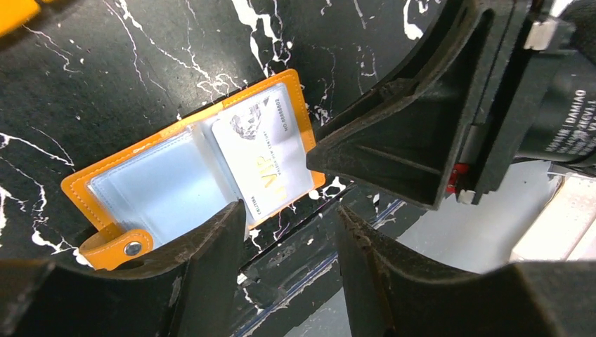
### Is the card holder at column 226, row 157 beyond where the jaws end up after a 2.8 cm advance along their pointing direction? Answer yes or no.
yes

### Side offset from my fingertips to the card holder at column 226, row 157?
4.2 cm left

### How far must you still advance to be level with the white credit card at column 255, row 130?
approximately 7.2 cm

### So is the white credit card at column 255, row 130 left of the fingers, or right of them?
left

